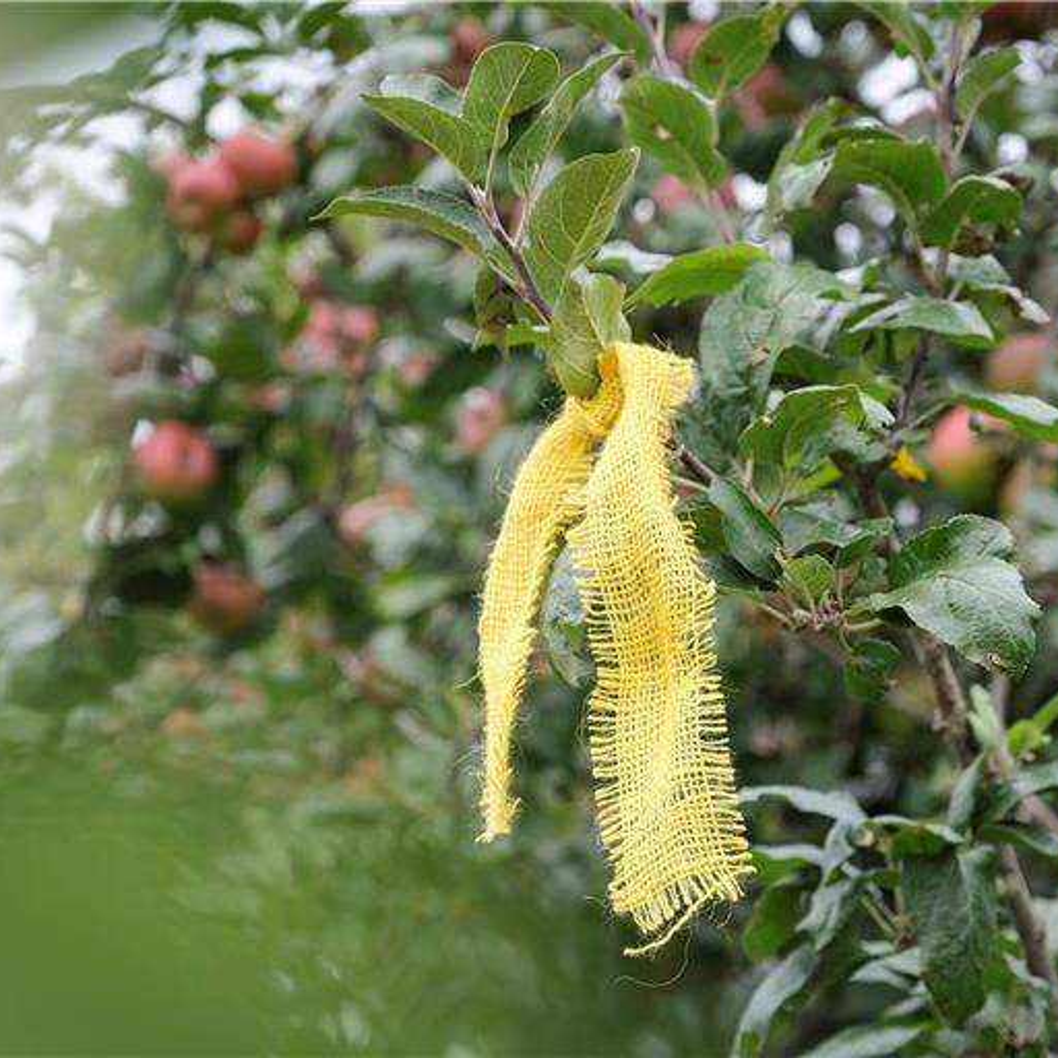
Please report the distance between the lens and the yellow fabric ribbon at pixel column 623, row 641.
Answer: 95.7 cm
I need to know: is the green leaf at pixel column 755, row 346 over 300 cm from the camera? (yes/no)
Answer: no
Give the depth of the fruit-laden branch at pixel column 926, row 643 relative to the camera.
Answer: 110.6 cm
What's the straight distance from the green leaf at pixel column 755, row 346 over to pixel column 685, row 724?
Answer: 20.5 cm
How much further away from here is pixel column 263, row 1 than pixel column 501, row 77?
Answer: 62.8 cm
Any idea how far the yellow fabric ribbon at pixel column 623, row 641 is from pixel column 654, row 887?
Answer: 10.0 cm
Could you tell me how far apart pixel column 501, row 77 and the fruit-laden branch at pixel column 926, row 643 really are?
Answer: 32.5 cm
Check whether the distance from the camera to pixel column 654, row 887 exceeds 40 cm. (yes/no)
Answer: yes
